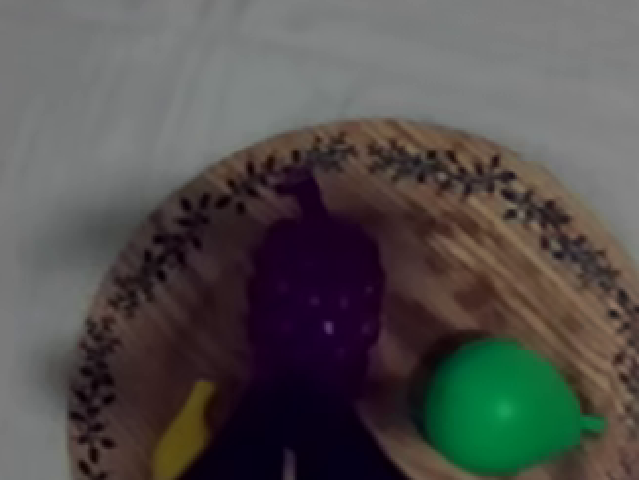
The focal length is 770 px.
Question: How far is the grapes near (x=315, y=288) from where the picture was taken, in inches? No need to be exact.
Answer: Somewhere near 13 inches.

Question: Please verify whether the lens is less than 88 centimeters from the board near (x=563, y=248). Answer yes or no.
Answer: Yes

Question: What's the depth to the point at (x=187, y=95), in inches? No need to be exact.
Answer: About 16 inches.

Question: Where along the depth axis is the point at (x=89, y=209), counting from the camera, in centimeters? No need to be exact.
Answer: Close to 40 centimeters.

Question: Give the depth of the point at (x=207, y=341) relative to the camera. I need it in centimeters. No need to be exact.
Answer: 38 centimeters.

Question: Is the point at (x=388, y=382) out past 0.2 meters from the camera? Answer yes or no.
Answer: Yes

